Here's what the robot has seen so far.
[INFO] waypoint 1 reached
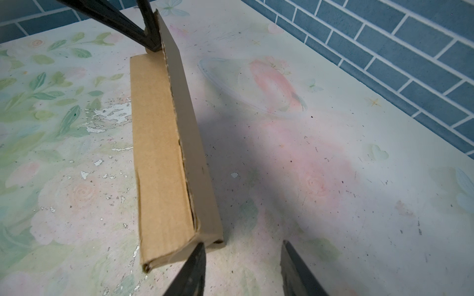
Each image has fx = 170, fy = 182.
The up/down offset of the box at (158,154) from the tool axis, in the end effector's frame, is 33 millimetres up.
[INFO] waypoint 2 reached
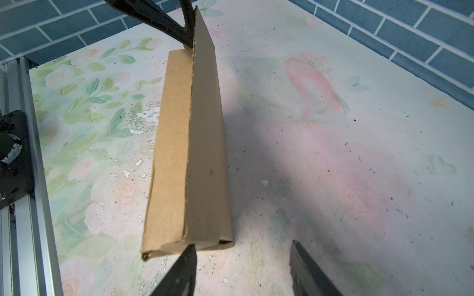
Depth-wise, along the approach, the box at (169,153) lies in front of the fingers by 51 millimetres.
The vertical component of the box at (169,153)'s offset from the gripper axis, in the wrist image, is 32 millimetres up.
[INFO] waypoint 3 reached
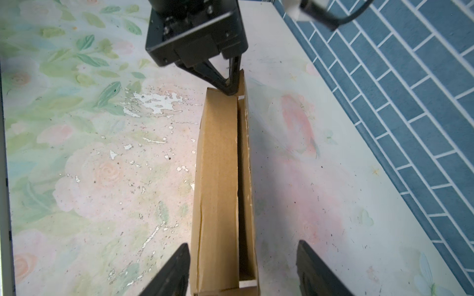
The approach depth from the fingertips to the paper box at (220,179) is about 78 millimetres.
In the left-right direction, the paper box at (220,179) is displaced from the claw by 19 millimetres left.
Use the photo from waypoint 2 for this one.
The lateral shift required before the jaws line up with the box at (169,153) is 52 millimetres left.
